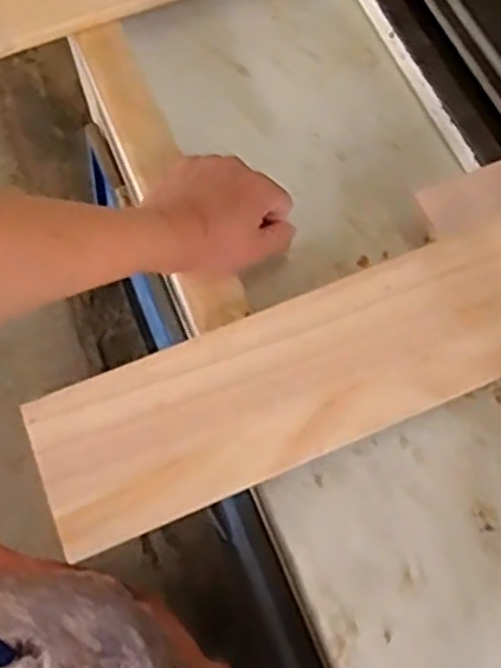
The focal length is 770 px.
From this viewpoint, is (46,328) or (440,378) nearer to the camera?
(440,378)

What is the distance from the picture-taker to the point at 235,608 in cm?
123.6

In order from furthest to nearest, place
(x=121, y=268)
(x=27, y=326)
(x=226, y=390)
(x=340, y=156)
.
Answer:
1. (x=27, y=326)
2. (x=340, y=156)
3. (x=226, y=390)
4. (x=121, y=268)

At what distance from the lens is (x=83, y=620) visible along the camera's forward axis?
549 mm

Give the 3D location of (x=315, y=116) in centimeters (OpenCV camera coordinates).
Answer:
(5.3, -17.7, 61.3)

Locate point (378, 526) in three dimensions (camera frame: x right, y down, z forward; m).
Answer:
(0.083, 0.123, 0.521)

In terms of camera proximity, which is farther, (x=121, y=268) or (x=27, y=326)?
(x=27, y=326)

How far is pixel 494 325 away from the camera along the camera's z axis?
519 mm

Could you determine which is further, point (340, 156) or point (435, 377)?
point (340, 156)

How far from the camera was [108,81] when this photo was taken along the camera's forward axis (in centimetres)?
60.0

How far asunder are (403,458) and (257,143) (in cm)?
26.2

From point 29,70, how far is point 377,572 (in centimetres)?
130.2

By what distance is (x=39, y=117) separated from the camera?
61.28 inches

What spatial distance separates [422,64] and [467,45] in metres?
0.04

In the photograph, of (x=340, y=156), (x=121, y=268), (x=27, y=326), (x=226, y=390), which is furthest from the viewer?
(x=27, y=326)

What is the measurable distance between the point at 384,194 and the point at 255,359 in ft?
0.59

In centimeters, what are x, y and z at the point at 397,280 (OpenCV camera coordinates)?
(10.0, -3.8, 53.0)

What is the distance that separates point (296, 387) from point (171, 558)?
0.83m

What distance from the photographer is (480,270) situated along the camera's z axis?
1.731ft

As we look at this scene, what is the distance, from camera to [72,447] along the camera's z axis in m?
0.49

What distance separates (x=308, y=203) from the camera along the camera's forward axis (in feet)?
1.95

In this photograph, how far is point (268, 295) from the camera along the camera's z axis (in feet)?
1.85

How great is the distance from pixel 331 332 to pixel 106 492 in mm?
176
